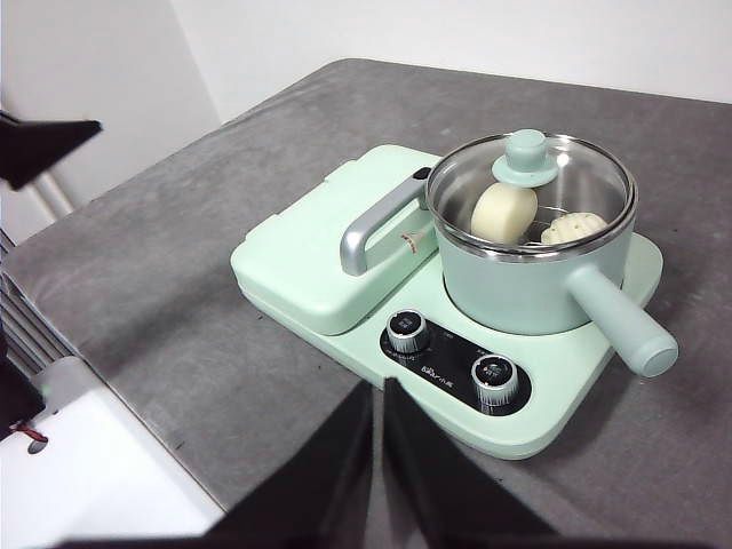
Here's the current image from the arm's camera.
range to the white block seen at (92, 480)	0.464 m
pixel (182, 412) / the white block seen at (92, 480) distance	0.092 m
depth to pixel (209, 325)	0.581 m
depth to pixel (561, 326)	0.405 m
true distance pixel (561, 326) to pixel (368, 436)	0.332 m
